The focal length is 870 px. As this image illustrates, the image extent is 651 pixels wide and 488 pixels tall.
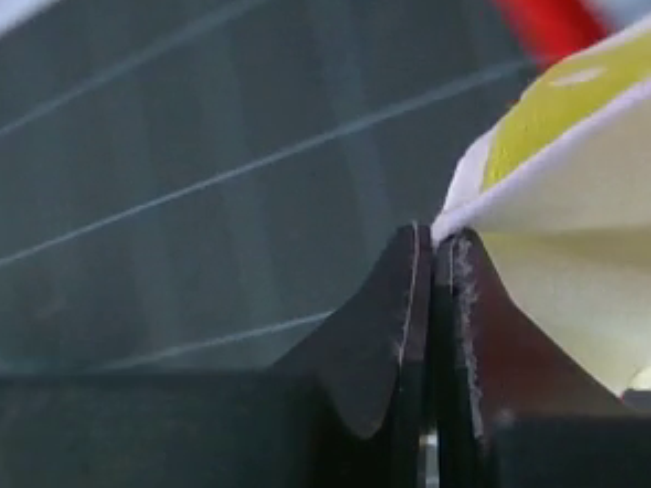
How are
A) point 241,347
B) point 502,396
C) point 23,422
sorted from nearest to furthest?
point 23,422
point 502,396
point 241,347

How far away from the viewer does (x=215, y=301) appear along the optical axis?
0.616 metres

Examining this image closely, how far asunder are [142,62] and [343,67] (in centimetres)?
18.6

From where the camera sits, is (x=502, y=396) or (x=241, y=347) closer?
(x=502, y=396)

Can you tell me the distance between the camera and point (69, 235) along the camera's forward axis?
0.712m

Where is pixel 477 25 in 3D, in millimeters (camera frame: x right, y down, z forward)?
(83, -120, 459)

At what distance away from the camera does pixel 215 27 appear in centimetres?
58.8

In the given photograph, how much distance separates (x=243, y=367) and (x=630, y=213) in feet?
1.544

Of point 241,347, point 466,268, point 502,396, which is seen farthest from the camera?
point 241,347

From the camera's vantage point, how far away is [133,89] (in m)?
0.648

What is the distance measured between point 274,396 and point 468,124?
1.472ft

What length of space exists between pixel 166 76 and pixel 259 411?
612 mm

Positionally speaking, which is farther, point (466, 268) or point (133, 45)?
point (133, 45)

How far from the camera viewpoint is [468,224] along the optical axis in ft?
0.449

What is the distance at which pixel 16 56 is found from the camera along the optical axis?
73.5cm

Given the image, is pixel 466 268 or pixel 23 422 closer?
pixel 23 422

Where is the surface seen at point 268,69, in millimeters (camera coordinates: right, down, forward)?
(-37, -113, 562)

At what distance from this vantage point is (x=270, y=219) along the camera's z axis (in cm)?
57.5

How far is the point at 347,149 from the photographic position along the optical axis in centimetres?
52.8

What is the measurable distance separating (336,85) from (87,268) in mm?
280

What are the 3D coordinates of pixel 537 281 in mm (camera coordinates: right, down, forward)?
(36, 6, 145)

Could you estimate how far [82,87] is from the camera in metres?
0.685

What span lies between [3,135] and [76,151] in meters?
0.099
